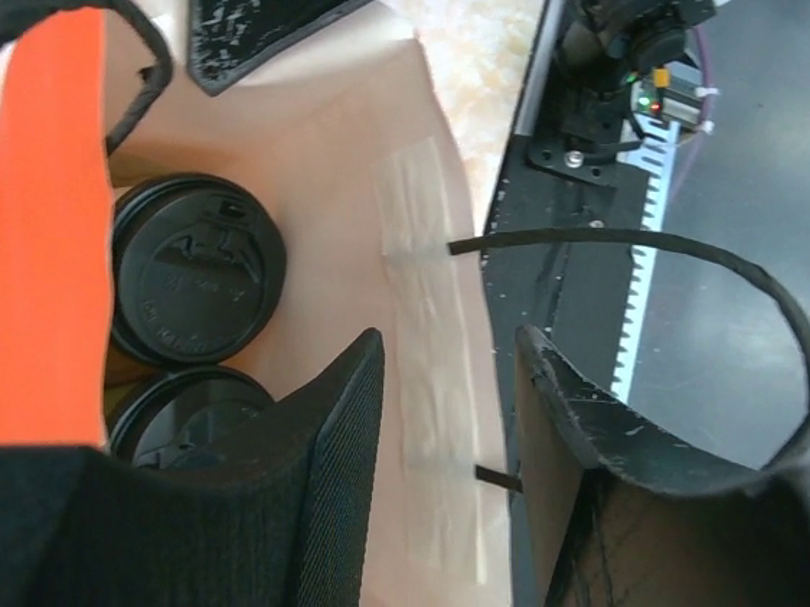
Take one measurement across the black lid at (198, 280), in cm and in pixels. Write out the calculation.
Real size ≈ 8.1 cm
Edges: (198, 175), (198, 364)
Apparent size = 364 - 175 = 189 px
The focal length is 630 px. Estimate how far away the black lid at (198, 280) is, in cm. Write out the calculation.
Distance from the camera = focal length × real size / apparent size = 630 × 8.1 / 189 = 27.0 cm
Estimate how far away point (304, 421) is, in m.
0.089
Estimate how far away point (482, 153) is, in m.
0.471
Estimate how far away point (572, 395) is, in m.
0.100
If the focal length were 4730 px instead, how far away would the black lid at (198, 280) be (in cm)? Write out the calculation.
Distance from the camera = focal length × real size / apparent size = 4730 × 8.1 / 189 = 202.7 cm
